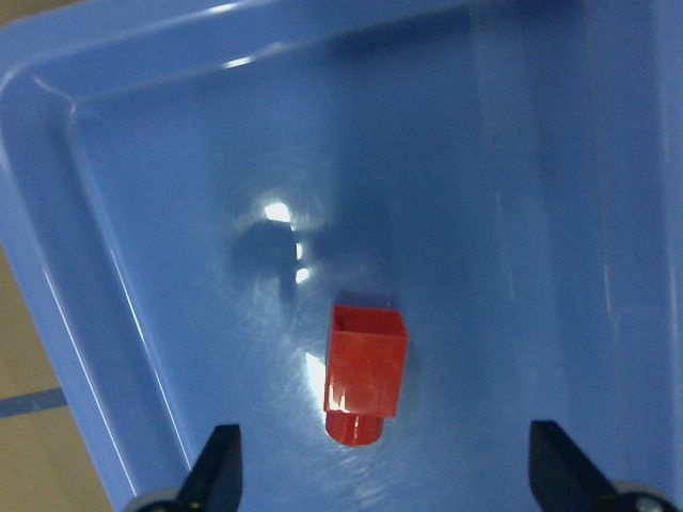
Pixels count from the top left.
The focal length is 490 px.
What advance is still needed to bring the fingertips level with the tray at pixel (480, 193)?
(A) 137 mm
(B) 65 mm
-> (B) 65 mm
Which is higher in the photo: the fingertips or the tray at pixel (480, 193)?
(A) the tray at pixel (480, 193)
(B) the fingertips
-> (A) the tray at pixel (480, 193)
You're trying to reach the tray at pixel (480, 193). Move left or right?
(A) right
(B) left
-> (A) right
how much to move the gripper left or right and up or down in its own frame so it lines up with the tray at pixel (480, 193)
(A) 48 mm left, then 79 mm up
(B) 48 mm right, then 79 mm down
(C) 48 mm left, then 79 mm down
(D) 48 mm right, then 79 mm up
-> (D) 48 mm right, then 79 mm up
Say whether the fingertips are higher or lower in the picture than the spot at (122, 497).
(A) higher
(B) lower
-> (A) higher
